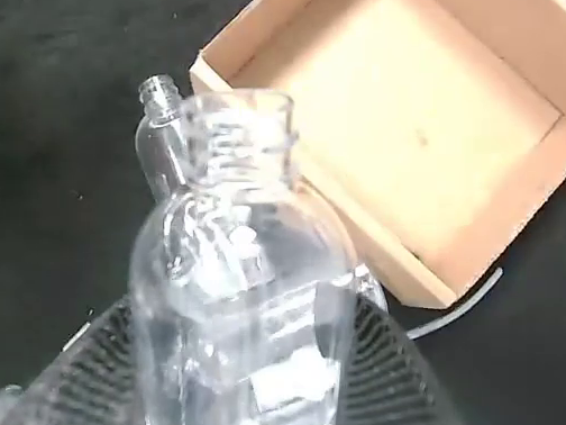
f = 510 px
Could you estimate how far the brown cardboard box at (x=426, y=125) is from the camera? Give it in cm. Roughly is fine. 28
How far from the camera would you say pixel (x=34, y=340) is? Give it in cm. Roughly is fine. 24
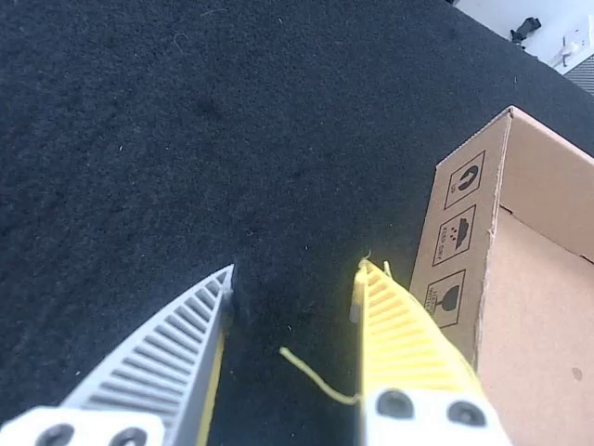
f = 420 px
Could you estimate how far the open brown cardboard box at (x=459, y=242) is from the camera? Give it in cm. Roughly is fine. 16
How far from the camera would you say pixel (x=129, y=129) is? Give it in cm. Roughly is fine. 18
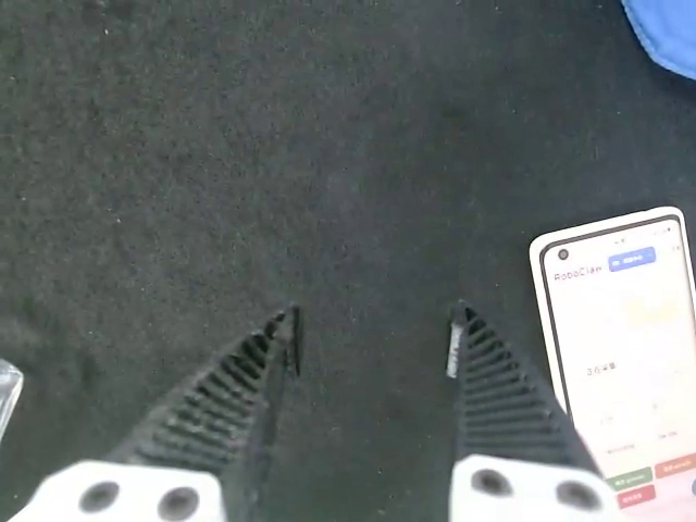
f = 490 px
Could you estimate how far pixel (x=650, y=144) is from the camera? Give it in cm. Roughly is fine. 23
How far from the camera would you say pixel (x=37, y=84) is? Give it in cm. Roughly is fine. 20
